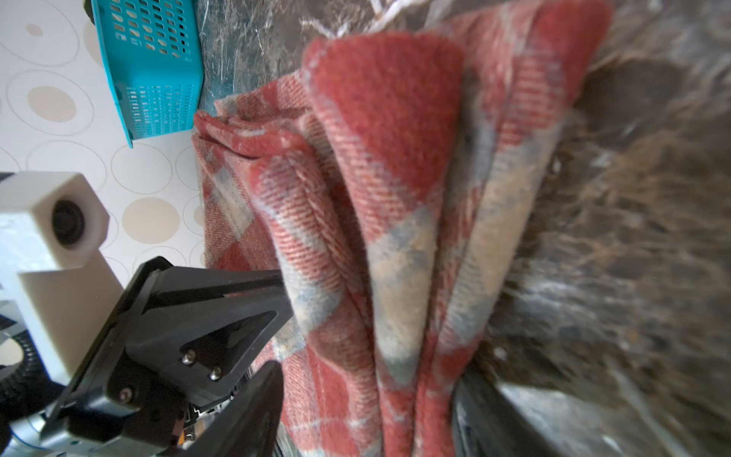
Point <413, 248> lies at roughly 6.6 centimeters from the camera.
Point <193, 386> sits 14.7 centimeters from the camera.
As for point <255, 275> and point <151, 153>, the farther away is point <151, 153>.
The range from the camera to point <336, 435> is 11.9 centimeters.
